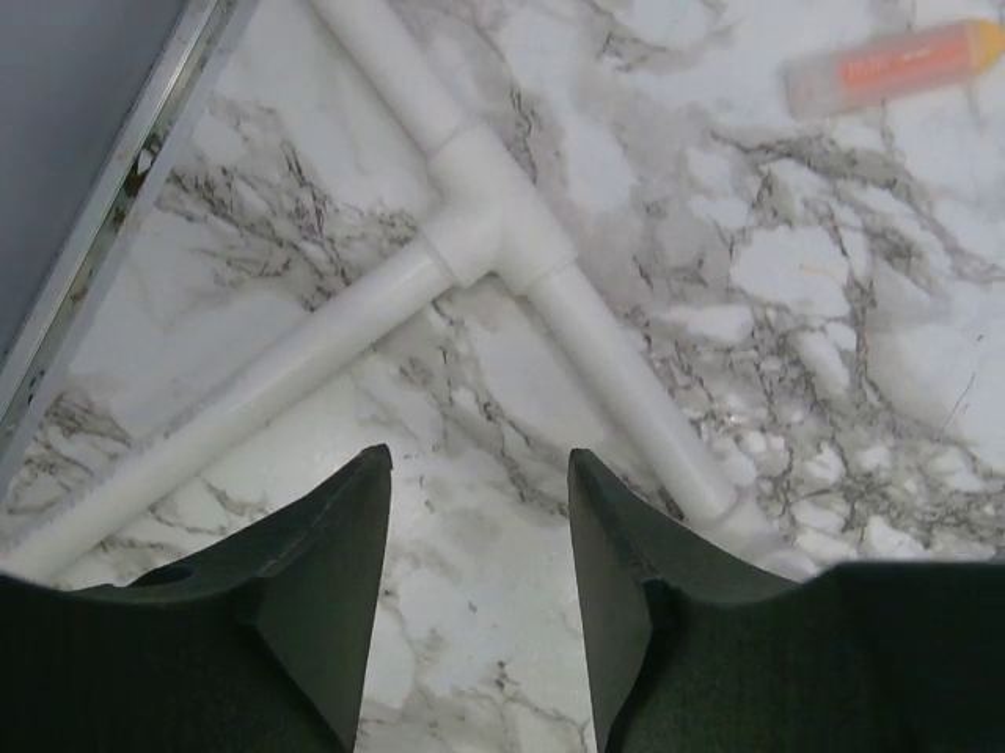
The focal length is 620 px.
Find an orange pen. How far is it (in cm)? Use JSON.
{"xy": [884, 69], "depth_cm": 25.8}
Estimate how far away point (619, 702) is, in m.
0.083
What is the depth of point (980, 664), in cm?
3.1
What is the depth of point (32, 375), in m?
0.296
